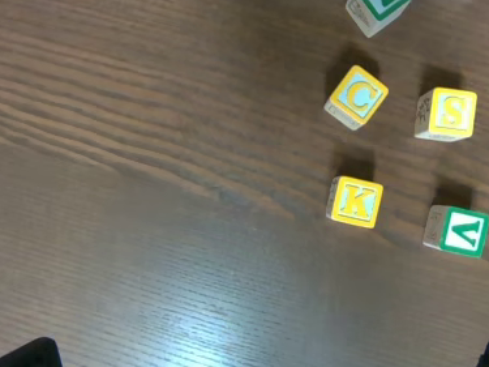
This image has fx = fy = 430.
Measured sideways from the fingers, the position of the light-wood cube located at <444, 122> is 119 millimetres right.
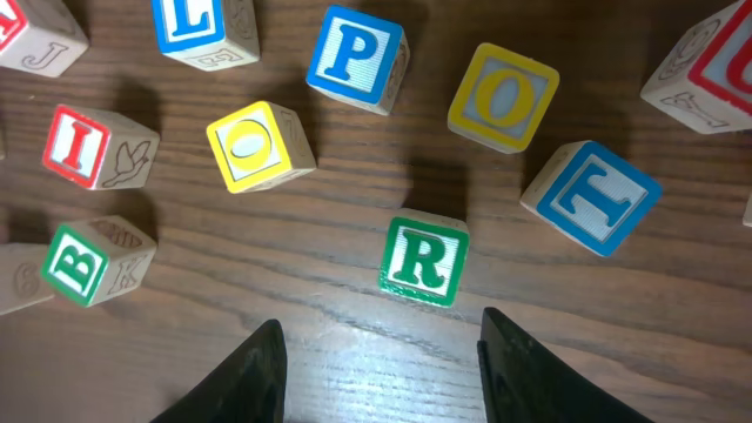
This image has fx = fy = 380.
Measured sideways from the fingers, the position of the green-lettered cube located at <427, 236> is 20 millimetres right.
